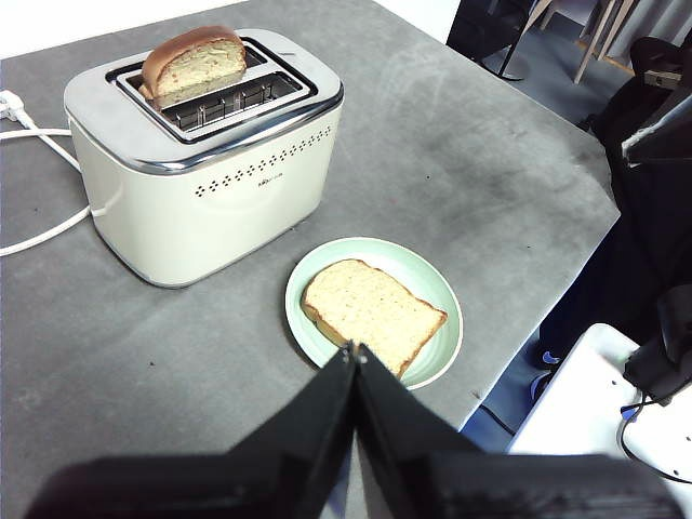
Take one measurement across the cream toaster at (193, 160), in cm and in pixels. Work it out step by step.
Physical span ≈ 25.7 cm
Edge pixels: (86, 189), (338, 123)
Apparent span = √((338 − 86)² + (189 − 123)²) = 260 px
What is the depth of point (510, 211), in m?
0.728
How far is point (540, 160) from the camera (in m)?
0.828
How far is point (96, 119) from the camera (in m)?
0.409
